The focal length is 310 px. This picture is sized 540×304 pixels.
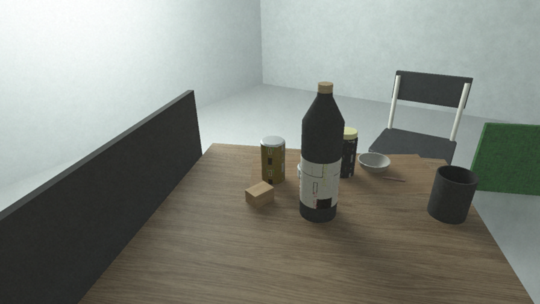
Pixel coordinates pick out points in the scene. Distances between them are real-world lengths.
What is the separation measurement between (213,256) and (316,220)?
0.789 feet

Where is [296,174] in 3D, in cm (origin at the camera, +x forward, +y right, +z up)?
(89.6, 7.8, -6.6)

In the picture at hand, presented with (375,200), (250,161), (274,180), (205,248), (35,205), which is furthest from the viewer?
(250,161)

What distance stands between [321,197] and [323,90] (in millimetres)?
231

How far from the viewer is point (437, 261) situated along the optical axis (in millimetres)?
600

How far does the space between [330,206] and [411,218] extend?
0.644ft

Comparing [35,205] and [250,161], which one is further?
[250,161]

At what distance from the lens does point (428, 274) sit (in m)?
0.574

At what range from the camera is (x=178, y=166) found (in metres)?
0.968

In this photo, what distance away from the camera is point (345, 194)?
804 mm

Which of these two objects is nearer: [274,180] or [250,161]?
[274,180]

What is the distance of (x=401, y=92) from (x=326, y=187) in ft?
5.185

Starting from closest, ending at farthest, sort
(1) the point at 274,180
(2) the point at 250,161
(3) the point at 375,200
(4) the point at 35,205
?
(4) the point at 35,205 → (3) the point at 375,200 → (1) the point at 274,180 → (2) the point at 250,161

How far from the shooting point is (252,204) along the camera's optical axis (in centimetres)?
76.3

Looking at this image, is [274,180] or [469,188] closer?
[469,188]

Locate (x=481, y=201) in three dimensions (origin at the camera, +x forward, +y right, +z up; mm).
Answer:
(2126, 1454, -338)

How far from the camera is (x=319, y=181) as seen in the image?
65.6 centimetres

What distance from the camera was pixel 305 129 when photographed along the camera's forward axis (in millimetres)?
626

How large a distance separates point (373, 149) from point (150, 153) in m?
1.387

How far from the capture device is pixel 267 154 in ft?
2.647

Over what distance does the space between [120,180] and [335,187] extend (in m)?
0.483

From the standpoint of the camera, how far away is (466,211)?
68.3 cm

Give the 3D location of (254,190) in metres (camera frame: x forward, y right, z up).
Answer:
(0.763, -0.039, -0.096)
